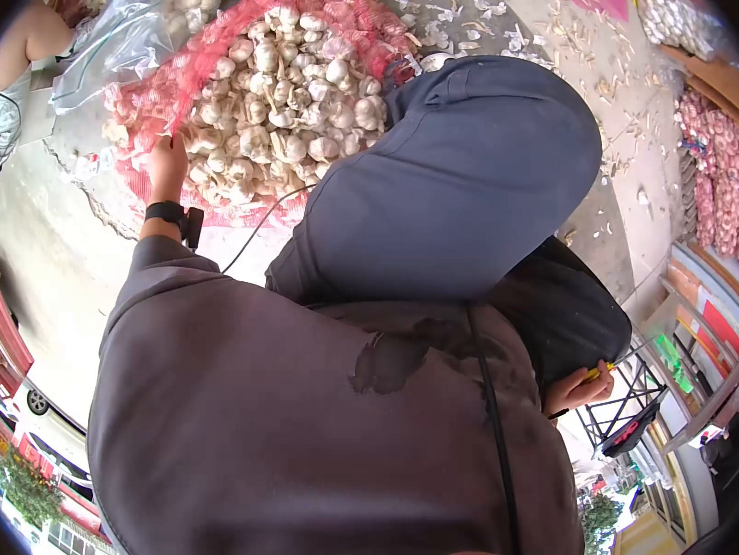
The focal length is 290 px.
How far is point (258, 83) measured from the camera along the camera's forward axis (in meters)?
0.405

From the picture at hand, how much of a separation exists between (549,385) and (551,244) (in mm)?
341

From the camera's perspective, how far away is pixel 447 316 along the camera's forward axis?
25.2 centimetres

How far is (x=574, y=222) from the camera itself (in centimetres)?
75.2

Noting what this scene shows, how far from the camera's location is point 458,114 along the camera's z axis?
0.193m

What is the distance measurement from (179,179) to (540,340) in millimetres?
578

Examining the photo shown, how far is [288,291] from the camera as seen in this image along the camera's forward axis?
32.1 cm

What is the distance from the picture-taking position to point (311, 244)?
286 millimetres

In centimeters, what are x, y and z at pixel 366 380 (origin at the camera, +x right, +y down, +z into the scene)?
(-0.1, 5.5, 14.4)

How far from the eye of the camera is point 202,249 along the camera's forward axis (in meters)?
0.686

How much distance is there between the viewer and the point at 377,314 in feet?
0.824

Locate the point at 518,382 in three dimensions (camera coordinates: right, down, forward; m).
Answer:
(0.143, 0.101, 0.232)

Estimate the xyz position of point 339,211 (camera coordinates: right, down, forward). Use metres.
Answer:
(-0.027, -0.061, 0.258)

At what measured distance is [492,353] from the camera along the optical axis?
234 millimetres
